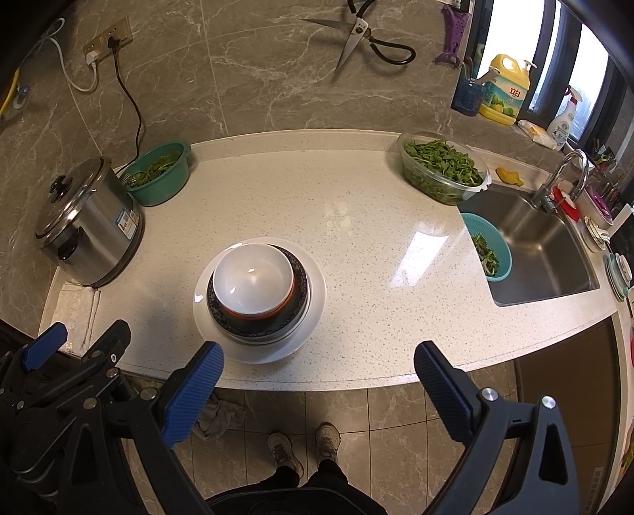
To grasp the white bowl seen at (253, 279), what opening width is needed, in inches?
Just about 4.5 in.
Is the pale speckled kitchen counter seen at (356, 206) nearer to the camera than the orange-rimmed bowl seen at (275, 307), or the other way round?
That would be the orange-rimmed bowl.
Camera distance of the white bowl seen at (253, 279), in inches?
14.2 in from the camera.
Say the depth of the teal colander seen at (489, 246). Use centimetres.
71.3 cm from the camera.
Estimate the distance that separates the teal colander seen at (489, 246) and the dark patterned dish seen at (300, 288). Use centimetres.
Estimated: 74.6 cm.
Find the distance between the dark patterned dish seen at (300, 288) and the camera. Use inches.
Somewhere near 13.6 in.
